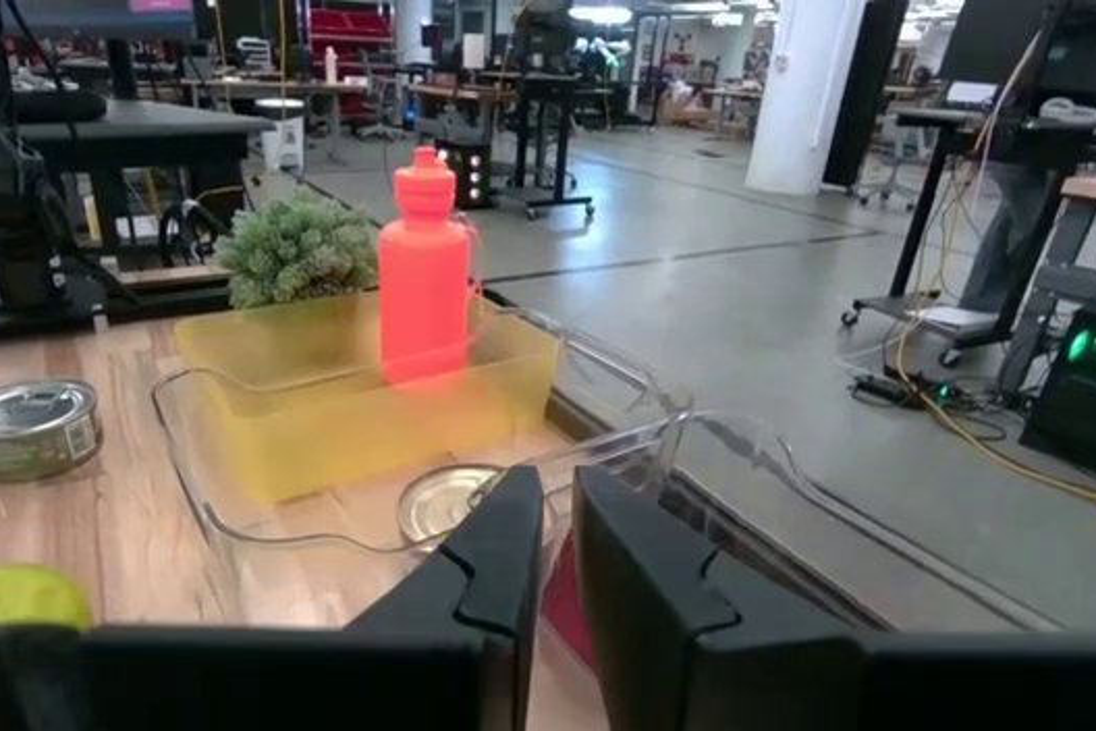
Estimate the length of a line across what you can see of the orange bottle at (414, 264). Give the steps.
Physical span ≈ 7.3 cm
Opposite edges: (378, 264), (470, 264)
Apparent span = 470 − 378 = 92 px
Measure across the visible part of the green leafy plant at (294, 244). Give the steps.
Physical span ≈ 8.6 cm
Opposite edges: (288, 200), (301, 297)
Apparent span = √((301 − 288)² + (297 − 200)²) = 98 px
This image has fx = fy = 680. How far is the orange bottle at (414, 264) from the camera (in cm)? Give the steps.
Distance = focal length × physical span ÷ apparent span = 680 × 7.3 ÷ 92 = 54.0 cm
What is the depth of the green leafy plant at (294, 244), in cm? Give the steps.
Distance = focal length × physical span ÷ apparent span = 680 × 8.6 ÷ 98 = 59.7 cm
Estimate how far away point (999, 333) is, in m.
2.845
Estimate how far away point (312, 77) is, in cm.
550.7
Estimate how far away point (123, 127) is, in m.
1.045
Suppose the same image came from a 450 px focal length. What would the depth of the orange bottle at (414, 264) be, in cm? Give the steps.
Distance = focal length × physical span ÷ apparent span = 450 × 7.3 ÷ 92 = 35.7 cm
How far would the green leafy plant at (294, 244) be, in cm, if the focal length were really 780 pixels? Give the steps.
Distance = focal length × physical span ÷ apparent span = 780 × 8.6 ÷ 98 = 68.4 cm
